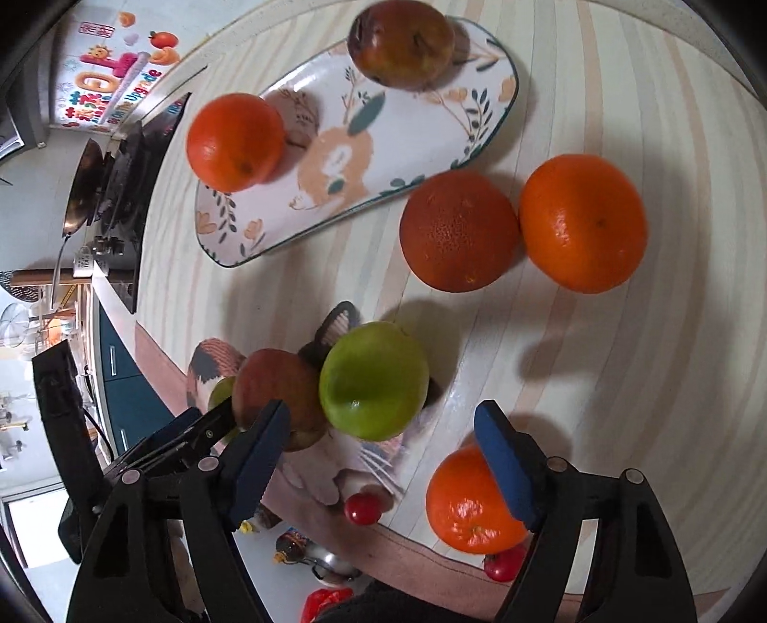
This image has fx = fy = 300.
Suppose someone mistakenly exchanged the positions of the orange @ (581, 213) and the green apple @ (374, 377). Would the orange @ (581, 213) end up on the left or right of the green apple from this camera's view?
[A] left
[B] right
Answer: [A] left
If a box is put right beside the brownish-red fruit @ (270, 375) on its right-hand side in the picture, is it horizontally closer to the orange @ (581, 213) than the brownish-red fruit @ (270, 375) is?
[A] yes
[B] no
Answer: [A] yes
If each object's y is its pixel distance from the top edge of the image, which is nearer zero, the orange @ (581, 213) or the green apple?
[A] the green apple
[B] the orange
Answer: [B] the orange
